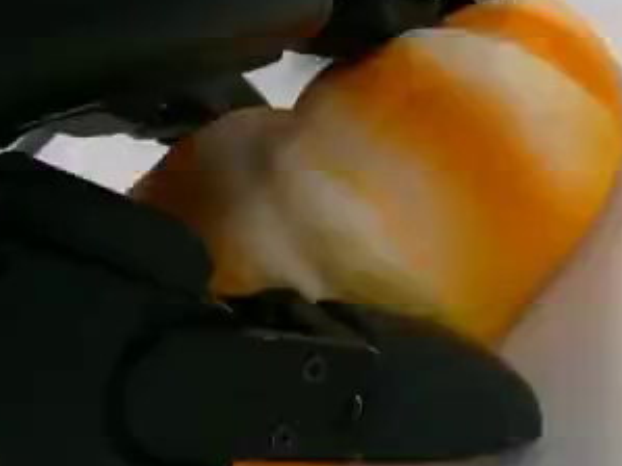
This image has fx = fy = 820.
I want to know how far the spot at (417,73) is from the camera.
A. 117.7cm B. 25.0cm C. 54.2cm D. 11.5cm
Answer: D.
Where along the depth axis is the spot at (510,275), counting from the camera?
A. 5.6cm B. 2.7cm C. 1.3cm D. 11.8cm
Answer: D.
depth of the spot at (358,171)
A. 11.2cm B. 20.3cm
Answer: A.
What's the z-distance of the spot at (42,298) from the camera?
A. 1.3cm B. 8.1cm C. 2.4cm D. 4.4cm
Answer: B.
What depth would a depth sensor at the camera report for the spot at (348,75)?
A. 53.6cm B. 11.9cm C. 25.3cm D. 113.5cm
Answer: B.
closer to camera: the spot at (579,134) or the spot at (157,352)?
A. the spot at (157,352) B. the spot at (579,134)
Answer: A.
